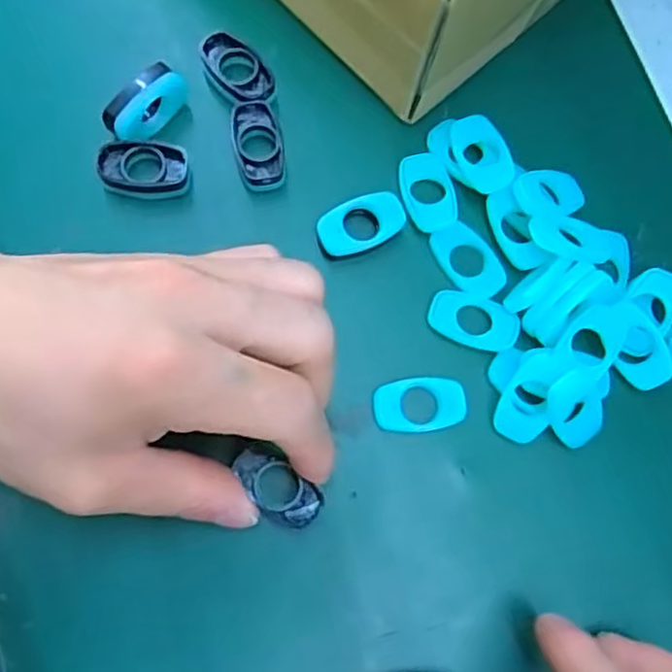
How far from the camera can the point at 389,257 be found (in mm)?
256

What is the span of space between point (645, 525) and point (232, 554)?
0.14 meters

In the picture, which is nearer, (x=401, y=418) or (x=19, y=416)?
(x=19, y=416)

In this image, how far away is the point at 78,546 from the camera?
22.7cm

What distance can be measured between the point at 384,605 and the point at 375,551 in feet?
0.06

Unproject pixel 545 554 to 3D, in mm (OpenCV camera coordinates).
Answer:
(72, 75, 234)

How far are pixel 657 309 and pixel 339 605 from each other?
0.16 m

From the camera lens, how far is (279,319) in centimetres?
19.3

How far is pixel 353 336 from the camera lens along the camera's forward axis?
246 mm

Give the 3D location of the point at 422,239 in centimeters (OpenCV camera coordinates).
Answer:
(3.3, -3.6, 25.6)

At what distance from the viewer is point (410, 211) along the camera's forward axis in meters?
0.25

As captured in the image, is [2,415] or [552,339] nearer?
[2,415]

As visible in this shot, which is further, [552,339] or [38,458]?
[552,339]

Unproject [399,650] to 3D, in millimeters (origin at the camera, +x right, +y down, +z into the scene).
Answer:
(21, 104, 226)

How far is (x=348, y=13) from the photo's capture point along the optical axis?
0.25 metres

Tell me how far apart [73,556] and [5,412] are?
7.5 centimetres

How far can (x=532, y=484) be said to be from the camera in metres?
0.24

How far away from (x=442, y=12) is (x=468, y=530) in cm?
17.0

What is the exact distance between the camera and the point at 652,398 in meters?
0.24

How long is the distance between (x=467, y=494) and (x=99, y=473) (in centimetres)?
12.4

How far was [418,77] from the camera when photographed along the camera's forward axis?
24.1cm
